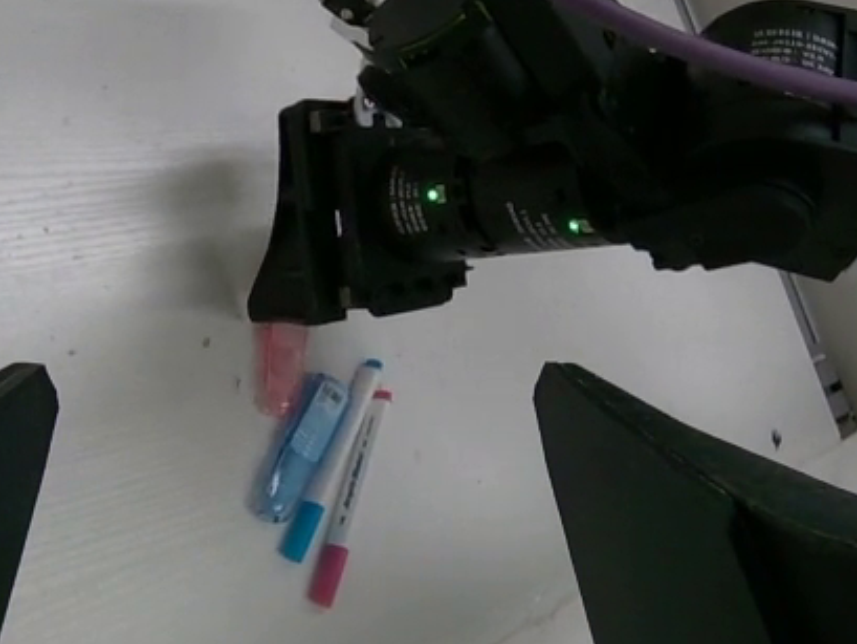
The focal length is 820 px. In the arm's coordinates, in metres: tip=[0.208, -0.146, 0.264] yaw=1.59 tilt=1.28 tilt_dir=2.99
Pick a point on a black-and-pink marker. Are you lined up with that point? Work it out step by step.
Black-and-pink marker: at (334, 552)
Where the gripper would land if lowered vertically: (23, 503)
Error right in the picture ≈ 0.156 m
Error up in the picture ≈ -0.018 m
Picture right, in the arm's axes = (cos(yaw), sin(yaw)) = (cos(1.59), sin(1.59)) = (-0.019, 1.000)
Picture up, in the arm's axes = (-sin(yaw), cos(yaw)) = (-1.000, -0.019)
Move = error right * picture right + error up * picture up = 0.156 * (-0.019, 1.000) + (-0.018) * (-1.000, -0.019) = (0.015, 0.156) m
Goal = tip + move = (0.208, -0.146) + (0.015, 0.156) = (0.223, 0.010) m
Distance to move = sqrt(0.015^2 + 0.156^2) = 0.157 m
Lined up (within 0.02 m)? 0.157 >= 0.02, so no
